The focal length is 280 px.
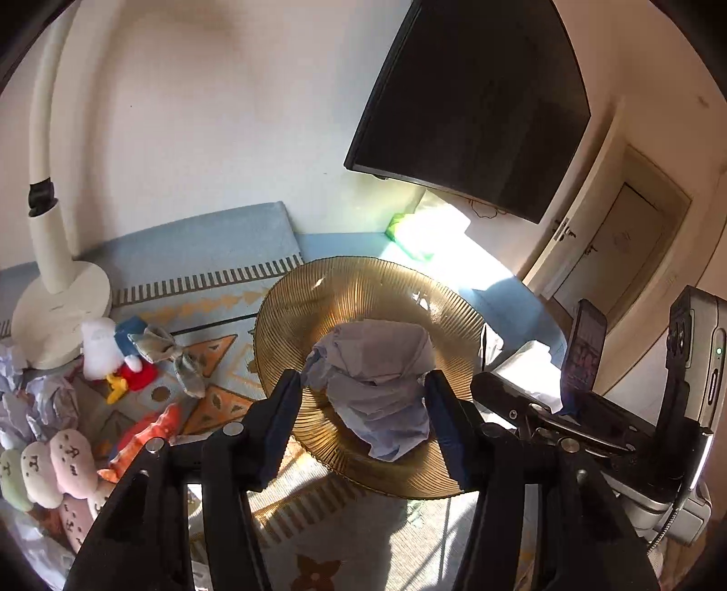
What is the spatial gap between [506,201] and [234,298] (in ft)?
2.136

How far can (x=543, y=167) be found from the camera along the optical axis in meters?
0.609

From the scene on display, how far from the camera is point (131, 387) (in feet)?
0.559

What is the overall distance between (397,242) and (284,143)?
31.7cm

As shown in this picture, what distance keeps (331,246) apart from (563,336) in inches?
18.00

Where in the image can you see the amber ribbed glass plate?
(318, 291)

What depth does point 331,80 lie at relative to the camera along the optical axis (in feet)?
0.953

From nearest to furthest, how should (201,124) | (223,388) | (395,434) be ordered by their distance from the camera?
(395,434) → (223,388) → (201,124)

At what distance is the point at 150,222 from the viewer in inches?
11.15

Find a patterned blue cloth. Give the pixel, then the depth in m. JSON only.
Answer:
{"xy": [218, 282], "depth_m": 0.312}

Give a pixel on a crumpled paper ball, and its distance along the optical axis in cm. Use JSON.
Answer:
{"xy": [377, 387], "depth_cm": 13.3}

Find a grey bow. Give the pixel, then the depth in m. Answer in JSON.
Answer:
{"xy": [177, 359], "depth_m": 0.191}

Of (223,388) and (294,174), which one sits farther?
(294,174)

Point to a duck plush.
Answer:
[114,355]

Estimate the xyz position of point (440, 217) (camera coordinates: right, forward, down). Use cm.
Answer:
(16.5, 54.1, -17.6)

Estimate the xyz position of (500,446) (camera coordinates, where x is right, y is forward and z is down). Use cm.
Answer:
(4.1, 6.6, 4.1)

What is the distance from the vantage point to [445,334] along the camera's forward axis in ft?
1.086

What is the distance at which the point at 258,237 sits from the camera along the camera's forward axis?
0.371 m

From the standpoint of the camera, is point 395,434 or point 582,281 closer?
point 395,434

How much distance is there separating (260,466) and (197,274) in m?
0.310

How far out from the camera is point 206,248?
327 millimetres

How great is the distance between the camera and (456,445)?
0.075 metres
